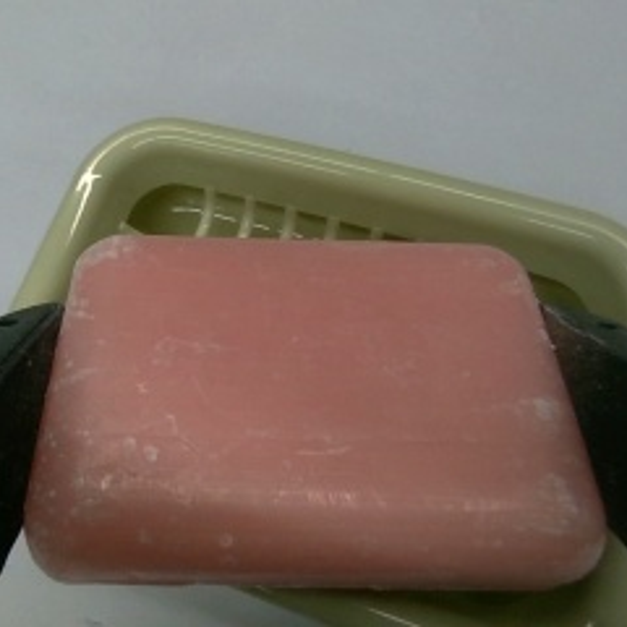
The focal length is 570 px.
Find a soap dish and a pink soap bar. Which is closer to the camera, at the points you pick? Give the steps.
Soap dish: pixel (184, 176), depth ≈ 13.1 cm
Pink soap bar: pixel (309, 432), depth ≈ 7.1 cm
Comparison: 7.1 < 13.1
Closer to the camera: pink soap bar
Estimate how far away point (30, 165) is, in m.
0.168
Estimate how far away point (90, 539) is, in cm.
6.6
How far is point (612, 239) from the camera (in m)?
0.105
